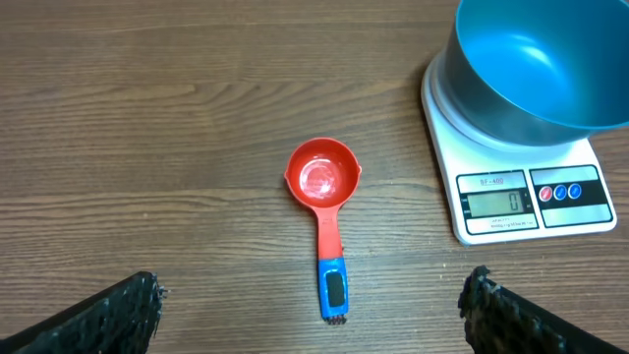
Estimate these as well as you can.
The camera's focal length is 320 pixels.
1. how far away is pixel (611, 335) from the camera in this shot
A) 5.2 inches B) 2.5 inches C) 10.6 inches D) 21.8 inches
C) 10.6 inches
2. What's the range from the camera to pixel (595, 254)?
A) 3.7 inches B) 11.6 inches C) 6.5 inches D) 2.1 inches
B) 11.6 inches
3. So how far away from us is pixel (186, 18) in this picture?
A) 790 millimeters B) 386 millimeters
B) 386 millimeters
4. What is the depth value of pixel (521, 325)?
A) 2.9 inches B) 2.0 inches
A) 2.9 inches
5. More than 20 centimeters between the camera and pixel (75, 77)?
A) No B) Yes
B) Yes
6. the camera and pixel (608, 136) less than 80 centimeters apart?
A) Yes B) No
A) Yes
